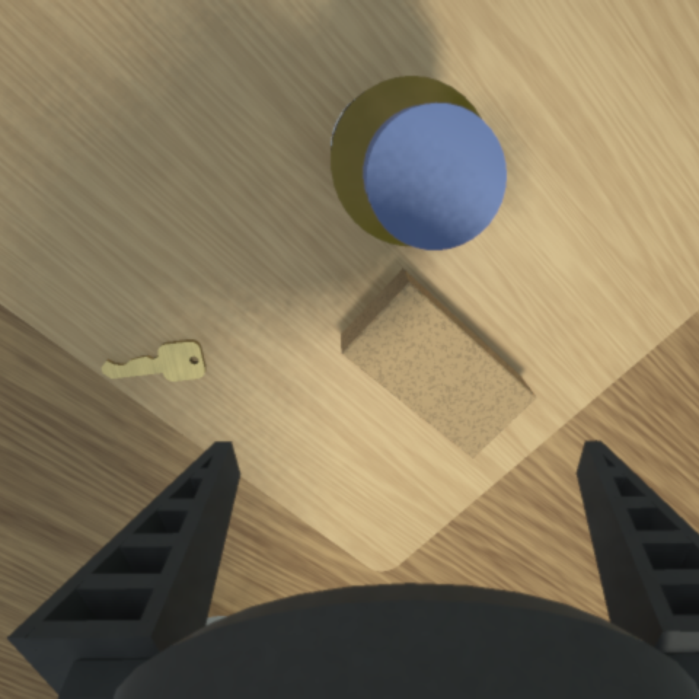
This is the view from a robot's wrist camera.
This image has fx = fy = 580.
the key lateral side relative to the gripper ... Left.
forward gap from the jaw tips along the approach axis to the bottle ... 1.4 inches.
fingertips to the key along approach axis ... 4.7 inches.
